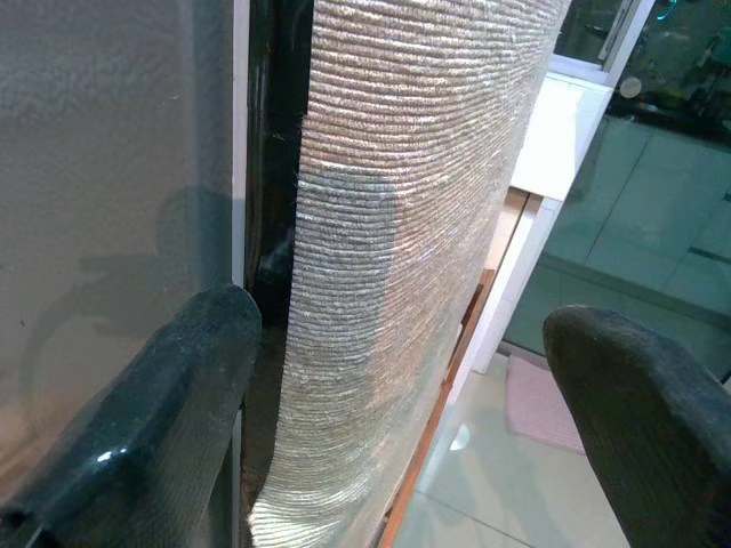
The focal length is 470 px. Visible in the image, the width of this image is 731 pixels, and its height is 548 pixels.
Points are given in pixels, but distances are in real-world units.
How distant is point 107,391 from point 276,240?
4.6cm

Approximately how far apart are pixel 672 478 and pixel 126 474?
2.79 inches

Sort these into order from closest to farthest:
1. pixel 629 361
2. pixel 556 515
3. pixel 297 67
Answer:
pixel 629 361 < pixel 297 67 < pixel 556 515

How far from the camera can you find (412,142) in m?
0.092

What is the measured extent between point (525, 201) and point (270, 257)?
576 mm

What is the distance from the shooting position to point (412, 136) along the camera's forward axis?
0.091 m

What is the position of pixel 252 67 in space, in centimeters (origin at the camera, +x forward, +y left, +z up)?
(8.8, 2.2, 4.0)

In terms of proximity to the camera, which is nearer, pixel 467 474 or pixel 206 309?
pixel 206 309

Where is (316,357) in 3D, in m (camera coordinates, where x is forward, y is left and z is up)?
(0.119, 0.013, -0.021)

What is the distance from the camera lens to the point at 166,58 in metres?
0.091

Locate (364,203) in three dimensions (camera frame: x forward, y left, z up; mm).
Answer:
(98, 1, 16)

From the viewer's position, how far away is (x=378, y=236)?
4.10 inches

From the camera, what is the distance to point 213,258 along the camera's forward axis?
0.352 feet

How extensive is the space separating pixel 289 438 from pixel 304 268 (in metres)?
0.061

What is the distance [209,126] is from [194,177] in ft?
0.039

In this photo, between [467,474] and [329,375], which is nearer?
[329,375]

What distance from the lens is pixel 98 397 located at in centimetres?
6.2

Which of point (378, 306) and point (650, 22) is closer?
point (378, 306)

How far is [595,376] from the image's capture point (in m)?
0.082

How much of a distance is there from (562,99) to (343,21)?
3.067ft

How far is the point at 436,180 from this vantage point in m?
0.103

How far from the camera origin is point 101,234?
12.2cm

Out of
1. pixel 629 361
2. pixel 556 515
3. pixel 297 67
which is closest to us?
pixel 629 361
